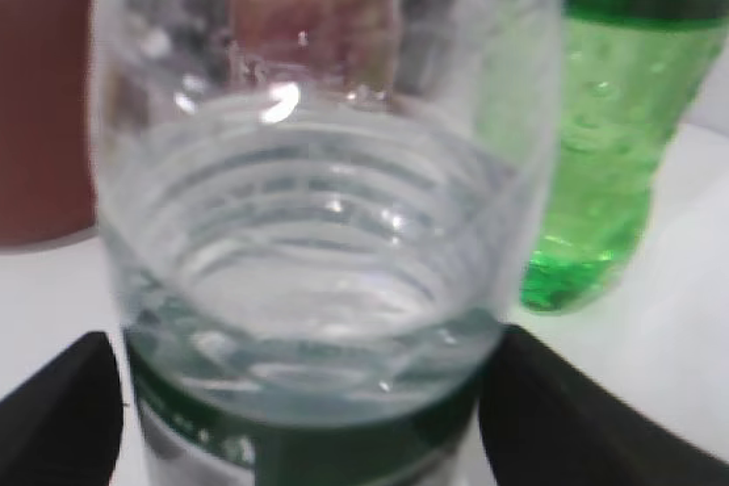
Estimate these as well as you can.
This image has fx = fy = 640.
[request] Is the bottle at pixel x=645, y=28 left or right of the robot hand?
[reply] My answer: right.
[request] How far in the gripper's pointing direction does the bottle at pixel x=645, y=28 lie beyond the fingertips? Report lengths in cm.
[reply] Roughly 5.0 centimeters.
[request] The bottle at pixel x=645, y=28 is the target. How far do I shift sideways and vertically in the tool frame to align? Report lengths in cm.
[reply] Go 7.7 centimeters right and 5.8 centimeters up.
